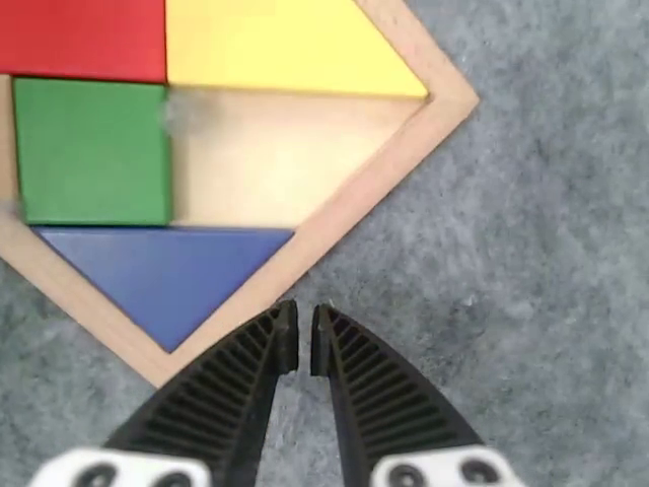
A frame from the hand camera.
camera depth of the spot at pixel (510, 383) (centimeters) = 15.0
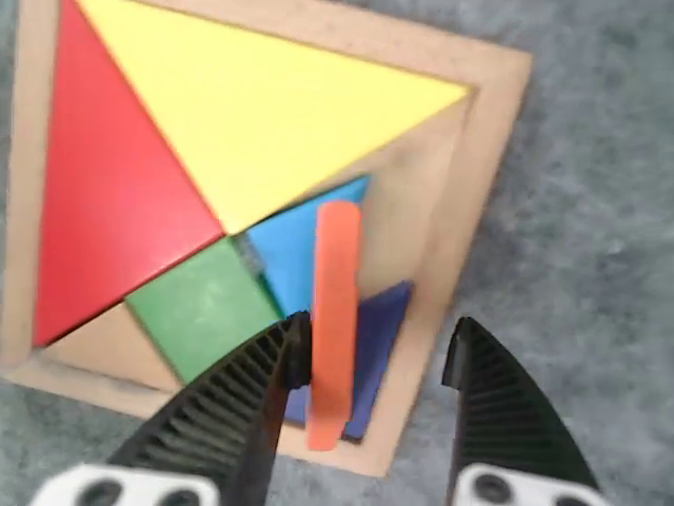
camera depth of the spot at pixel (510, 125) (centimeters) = 11.8
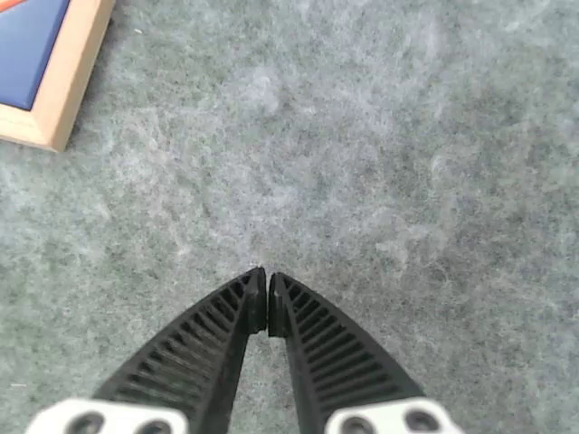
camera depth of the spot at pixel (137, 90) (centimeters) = 14.2
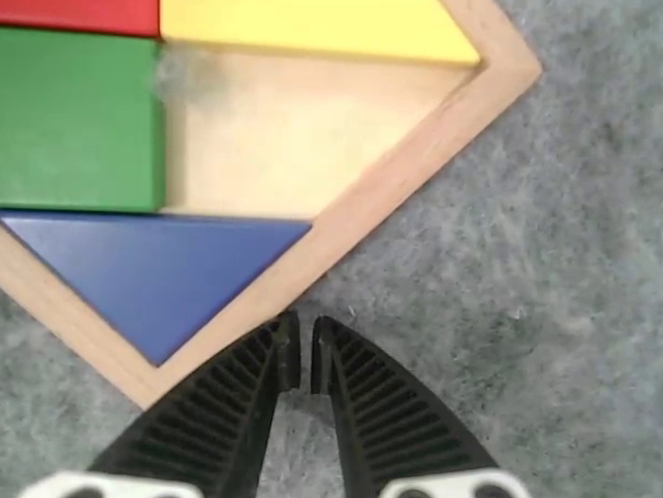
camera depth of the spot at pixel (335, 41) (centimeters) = 11.0
